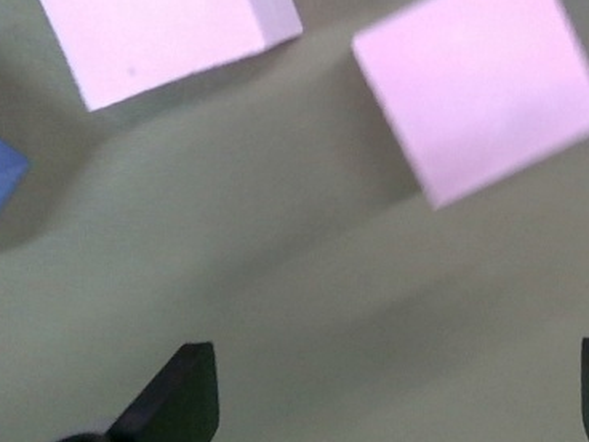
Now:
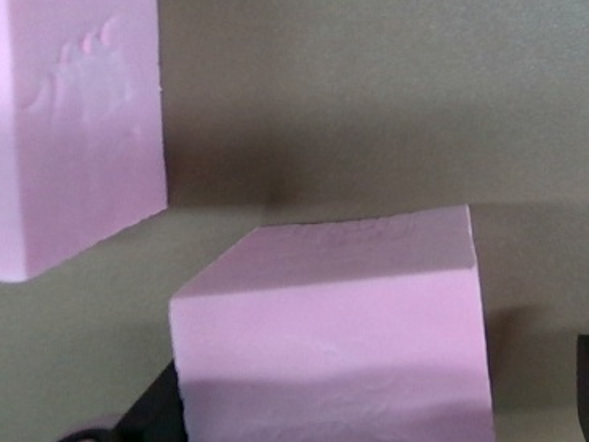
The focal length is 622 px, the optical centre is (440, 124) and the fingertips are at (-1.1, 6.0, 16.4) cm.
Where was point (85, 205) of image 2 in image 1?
[270, 12]
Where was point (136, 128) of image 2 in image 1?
out of view
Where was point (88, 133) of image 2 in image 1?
out of view
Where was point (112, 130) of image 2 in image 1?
out of view
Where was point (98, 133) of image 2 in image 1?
out of view
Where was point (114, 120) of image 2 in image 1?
out of view
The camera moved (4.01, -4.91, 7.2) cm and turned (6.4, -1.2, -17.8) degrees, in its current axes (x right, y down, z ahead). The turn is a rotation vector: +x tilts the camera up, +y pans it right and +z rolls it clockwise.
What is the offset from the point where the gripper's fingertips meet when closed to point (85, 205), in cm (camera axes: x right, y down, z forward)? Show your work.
Match in image 1: (270, 12)
Lens distortion: small
With the camera's turn undone = (270, 12) rotated by (-6.4, 1.2, 17.8) degrees = (317, 39)
Parallax in x = 317 - 85 = 232 px
Pixels from centre = 317 - 440 = -123 px
Depth = (focal length * move right - pixels from centre * move ahead) / parallax = (622 * 4.01 - (-123) * 7.2) / 232 = (2494.22 - (-885.6)) / 232 = 3379.82 / 232 = 14.6 cm
Right of the camera = (x - centre x) * depth / focal length = (85 - 440) * 14.6 / 622 = -8.3 cm
Down from the camera = (y - centre y) * depth / focal length = (205 - 124) * 14.6 / 622 = 1.9 cm
From the fingertips = (right, down, depth) - fingertips = (-8.3, 1.9, 14.6) - (-1.1, 6.0, 16.4) = (-7.2, -4.1, -1.8) cm
Between the fingers? no
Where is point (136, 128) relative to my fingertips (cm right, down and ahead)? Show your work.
Match in image 1: out of view, so can't triangulate
Depth ≈ 16.5 cm
Right of the camera = (x - centre x) * depth / focal length = (136 - 440) * 16.5 / 622 = -8.1 cm
Down from the camera = (y - centre y) * depth / focal length = (128 - 124) * 16.5 / 622 = 0.1 cm
From the fingertips = (right, down, depth) - fingertips = (-8.1, 0.1, 16.5) - (-1.1, 6.0, 16.4) = (-7.0, -5.9, 0.1) cm
Between the fingers? no
